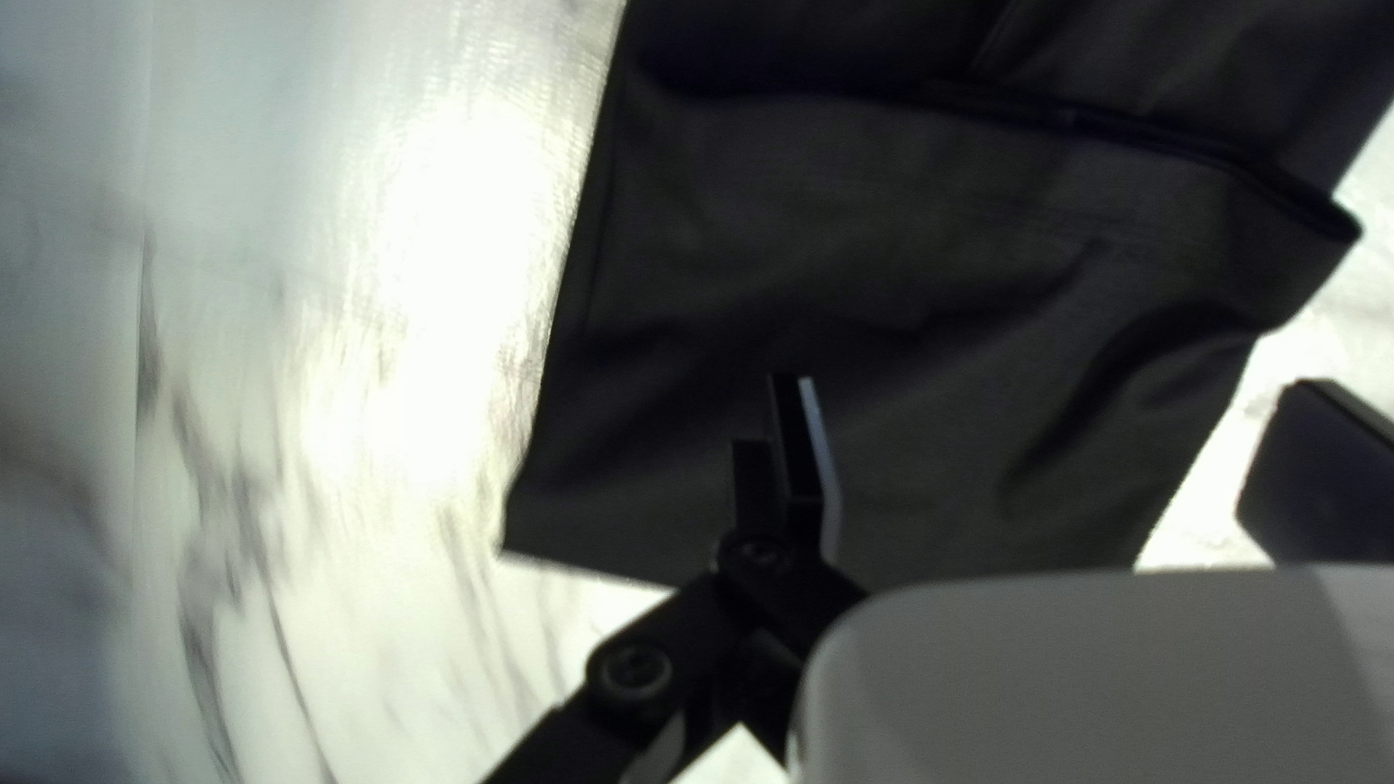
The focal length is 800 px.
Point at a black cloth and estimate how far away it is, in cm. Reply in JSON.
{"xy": [970, 207], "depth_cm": 23.7}
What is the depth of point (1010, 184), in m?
0.23
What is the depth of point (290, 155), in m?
0.27
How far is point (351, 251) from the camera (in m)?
0.28
